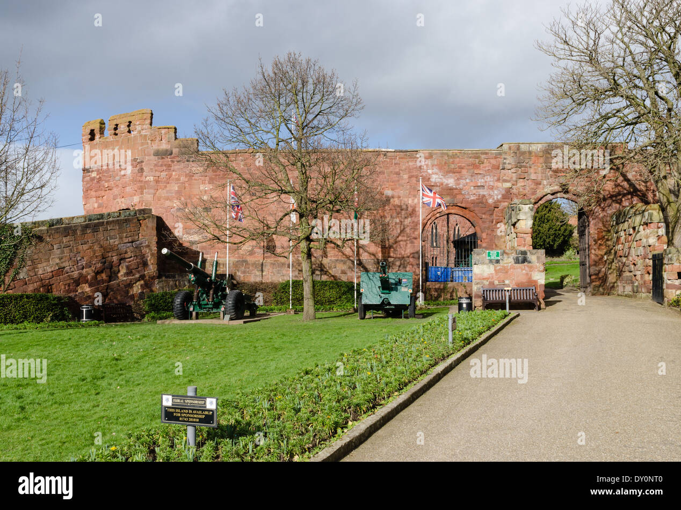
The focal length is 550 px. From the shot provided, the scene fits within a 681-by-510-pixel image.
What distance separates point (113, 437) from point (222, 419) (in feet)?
4.12

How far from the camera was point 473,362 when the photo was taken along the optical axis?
31.2 ft

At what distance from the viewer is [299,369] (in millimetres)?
9164

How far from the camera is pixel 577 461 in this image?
16.4ft

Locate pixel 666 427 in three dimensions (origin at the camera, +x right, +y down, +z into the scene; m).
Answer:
(3.52, 1.86, 5.96)

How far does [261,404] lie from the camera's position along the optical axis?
22.6 feet

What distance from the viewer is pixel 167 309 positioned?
2008 cm

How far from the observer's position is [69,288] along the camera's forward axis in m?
19.2

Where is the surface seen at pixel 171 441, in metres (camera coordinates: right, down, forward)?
(-1.77, 1.95, 5.77)

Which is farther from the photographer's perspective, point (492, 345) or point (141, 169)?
point (141, 169)

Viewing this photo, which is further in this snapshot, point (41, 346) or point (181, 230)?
point (181, 230)

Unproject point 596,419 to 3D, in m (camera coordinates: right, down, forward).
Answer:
(2.91, 1.87, 6.28)

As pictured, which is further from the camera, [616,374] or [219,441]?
[616,374]

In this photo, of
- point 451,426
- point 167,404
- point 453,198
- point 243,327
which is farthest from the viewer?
point 453,198

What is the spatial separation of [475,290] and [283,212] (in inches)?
421

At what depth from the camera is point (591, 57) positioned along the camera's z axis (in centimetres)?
1944

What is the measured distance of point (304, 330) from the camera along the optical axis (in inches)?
556

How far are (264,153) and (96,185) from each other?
12452 mm

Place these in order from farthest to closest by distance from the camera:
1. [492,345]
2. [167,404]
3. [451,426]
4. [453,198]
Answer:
1. [453,198]
2. [492,345]
3. [451,426]
4. [167,404]

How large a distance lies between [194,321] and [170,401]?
11.7 meters

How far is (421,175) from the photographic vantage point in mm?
24687

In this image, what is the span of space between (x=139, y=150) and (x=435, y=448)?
922 inches
